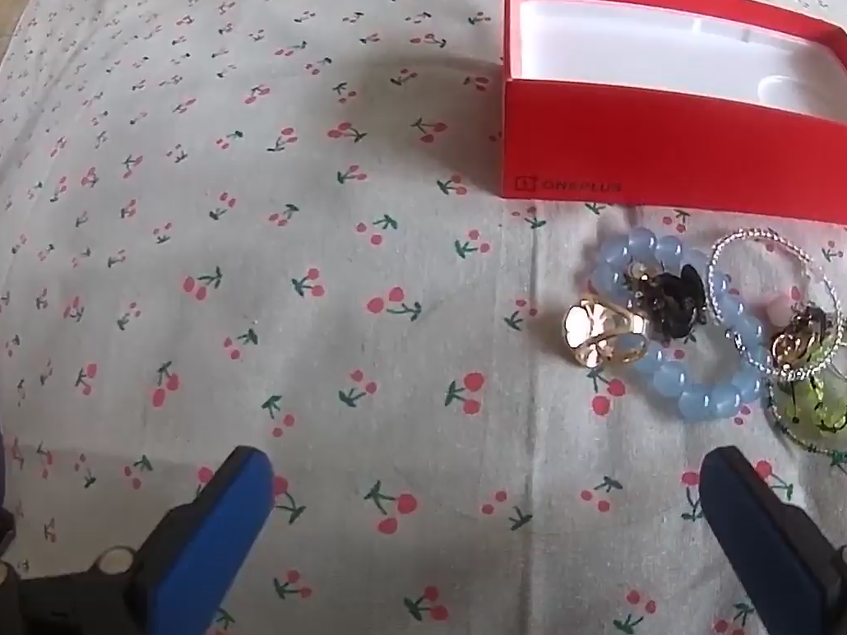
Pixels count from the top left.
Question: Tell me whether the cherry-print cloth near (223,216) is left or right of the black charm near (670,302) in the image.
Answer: left

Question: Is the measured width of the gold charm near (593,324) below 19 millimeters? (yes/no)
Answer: no

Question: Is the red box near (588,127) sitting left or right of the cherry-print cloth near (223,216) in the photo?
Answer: right

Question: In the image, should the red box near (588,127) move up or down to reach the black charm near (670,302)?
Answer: down

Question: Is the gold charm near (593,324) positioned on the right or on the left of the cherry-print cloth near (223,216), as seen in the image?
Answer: right

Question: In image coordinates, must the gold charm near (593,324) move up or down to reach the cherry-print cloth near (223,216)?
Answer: up

